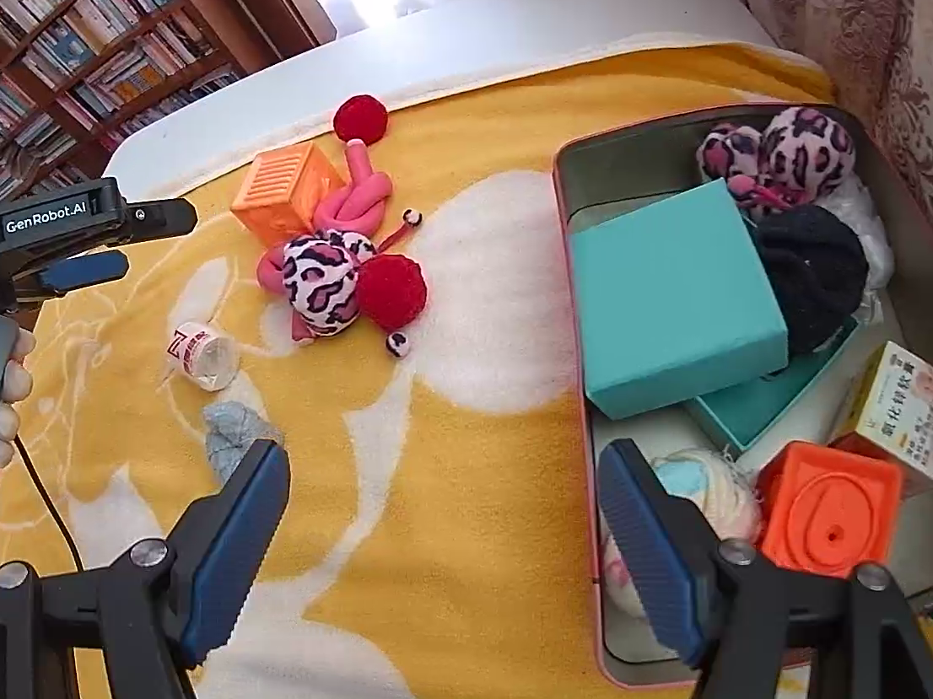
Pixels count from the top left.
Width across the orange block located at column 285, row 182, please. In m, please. 0.074 metres wide.
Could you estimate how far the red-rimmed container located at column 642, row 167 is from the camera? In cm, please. 26.1 centimetres, roughly.
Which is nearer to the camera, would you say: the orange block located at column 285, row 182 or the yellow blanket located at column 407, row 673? Looks like the yellow blanket.
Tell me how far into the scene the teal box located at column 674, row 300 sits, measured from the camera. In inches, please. The camera is 7.3 inches from the teal box located at column 674, row 300.
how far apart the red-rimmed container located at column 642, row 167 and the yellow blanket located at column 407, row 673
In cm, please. Looks like 28.6 centimetres.
